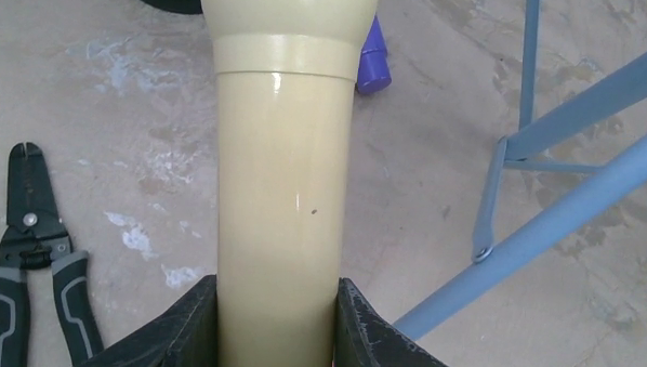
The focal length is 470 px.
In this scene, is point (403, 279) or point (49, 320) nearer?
point (49, 320)

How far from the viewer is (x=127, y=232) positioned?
28.7cm

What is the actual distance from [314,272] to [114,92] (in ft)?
0.834

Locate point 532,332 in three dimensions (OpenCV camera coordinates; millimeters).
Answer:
(151, 108, 338)

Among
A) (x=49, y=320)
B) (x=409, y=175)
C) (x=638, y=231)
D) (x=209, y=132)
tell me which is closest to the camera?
(x=49, y=320)

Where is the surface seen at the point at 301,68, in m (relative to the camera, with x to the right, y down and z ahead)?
(-0.005, -0.025, 0.105)

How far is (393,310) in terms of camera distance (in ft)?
1.038

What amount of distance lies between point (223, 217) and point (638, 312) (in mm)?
380

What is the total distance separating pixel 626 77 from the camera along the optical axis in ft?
0.763

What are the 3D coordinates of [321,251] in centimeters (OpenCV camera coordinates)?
(-0.1, 1.7, 11.4)

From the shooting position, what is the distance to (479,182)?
36.3 cm

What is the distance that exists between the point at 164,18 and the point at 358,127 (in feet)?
0.524

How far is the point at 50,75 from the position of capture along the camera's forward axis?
30.3 centimetres

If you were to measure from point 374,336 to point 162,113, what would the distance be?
264 mm

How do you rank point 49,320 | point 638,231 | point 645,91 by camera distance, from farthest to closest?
1. point 638,231
2. point 49,320
3. point 645,91

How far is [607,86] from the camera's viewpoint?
243mm

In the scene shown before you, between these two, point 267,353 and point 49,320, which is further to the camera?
point 49,320

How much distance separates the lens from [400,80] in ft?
1.218

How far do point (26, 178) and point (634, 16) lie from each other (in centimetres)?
53.0

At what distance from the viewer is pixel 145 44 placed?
0.326 metres

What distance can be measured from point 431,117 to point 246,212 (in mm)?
283

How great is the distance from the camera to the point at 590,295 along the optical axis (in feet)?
1.179
